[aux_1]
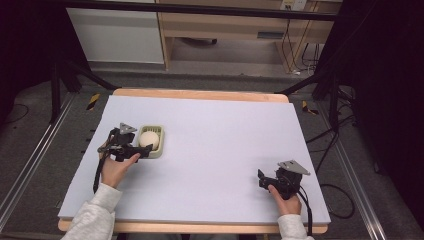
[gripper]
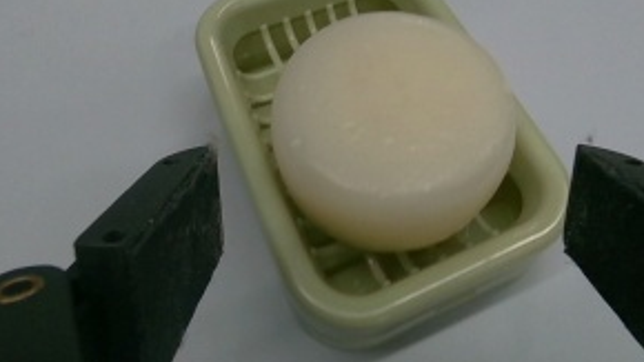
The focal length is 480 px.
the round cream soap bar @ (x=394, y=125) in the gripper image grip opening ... 6.7 centimetres
